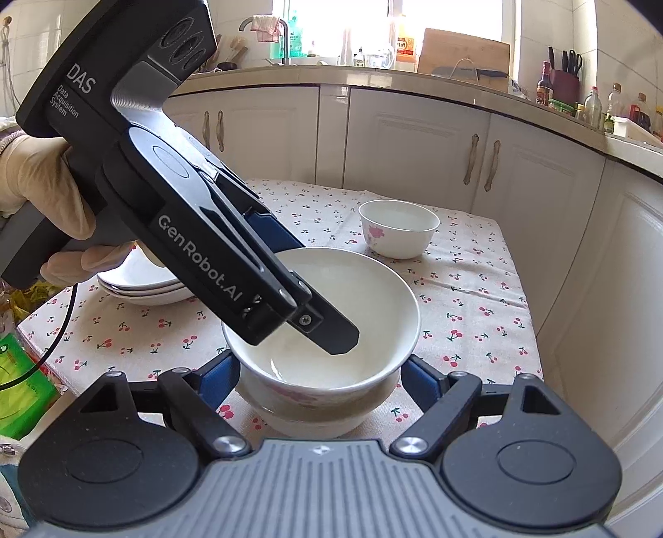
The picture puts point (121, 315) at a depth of 28.5 cm.
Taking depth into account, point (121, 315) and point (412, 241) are 34.8 cm apart.
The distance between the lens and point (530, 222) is 72.2 cm.
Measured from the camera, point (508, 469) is 4.3 cm away.
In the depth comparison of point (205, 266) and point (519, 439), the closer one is point (519, 439).
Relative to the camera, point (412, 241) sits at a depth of 36.2 cm.
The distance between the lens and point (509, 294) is 34.0 cm.
